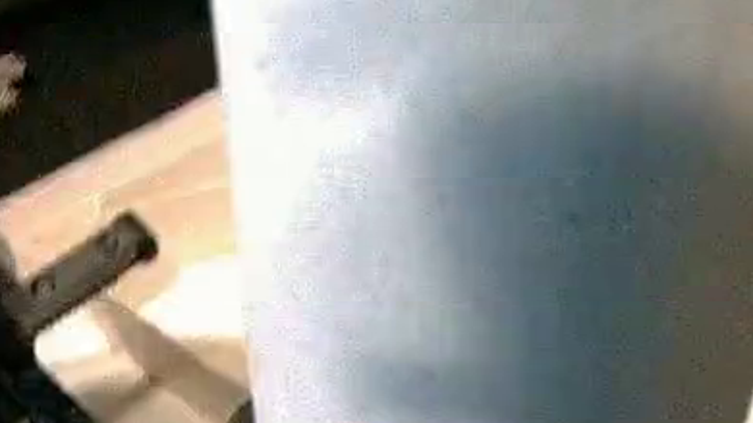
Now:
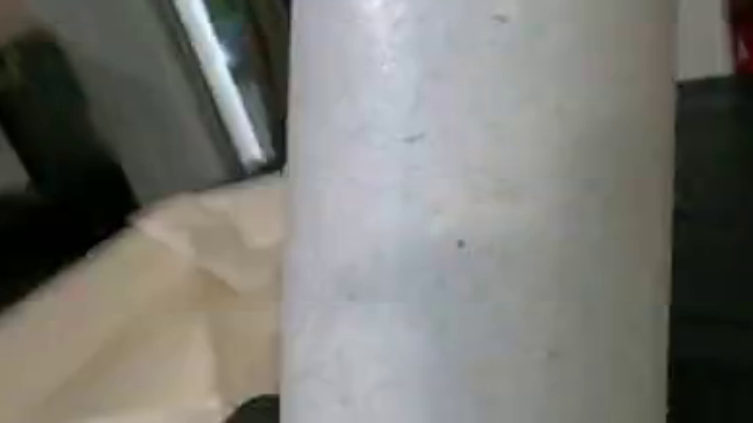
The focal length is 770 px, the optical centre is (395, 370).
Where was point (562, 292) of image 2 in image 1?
moved
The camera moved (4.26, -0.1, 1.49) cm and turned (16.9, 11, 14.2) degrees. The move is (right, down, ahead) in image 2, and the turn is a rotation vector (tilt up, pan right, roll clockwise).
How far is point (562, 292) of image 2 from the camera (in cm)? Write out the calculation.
In image 1: it moved, so can't triangulate
Estimated depth ≈ 7.1 cm
